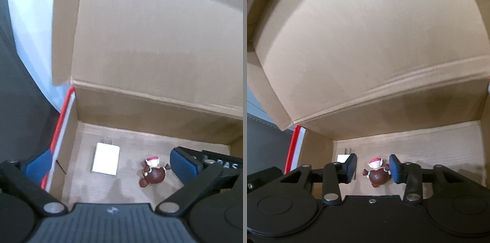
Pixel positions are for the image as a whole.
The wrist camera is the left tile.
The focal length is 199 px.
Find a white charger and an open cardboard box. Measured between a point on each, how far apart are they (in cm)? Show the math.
White charger: at (105, 159), depth: about 29.6 cm
Open cardboard box: at (193, 109), depth: about 25.5 cm
Gap in the image plane: about 14.4 cm
Depth gap = 29.6 - 25.5 = 4.1 cm
Straight-line distance = sqrt(gap in the image plane^2 + depth gap^2) = sqrt(14.4^2 + 4.1^2) = 15.0 cm
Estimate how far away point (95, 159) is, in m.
0.294
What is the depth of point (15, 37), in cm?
32.4
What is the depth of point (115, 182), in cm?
29.6
